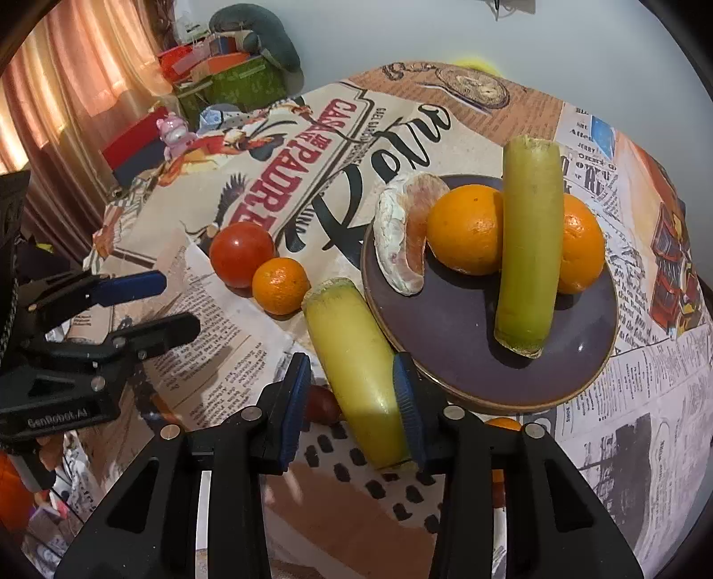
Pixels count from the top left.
- camera-to-grapefruit wedge at (x=403, y=232) distance: 0.166 metres.
- the purple plate at (x=459, y=356) camera depth: 0.144 metres.
- camera-to-point (x=323, y=71) distance: 1.067 metres.
- nearer to lens (the small dark red fruit at (x=322, y=403) / point (x=485, y=177)): The small dark red fruit at (x=322, y=403).
- measured distance point (x=244, y=122) to the pink toy at (x=175, y=129): 0.582 metres.
- farther from lens, the pink toy at (x=175, y=129) or point (x=569, y=268): The pink toy at (x=175, y=129).
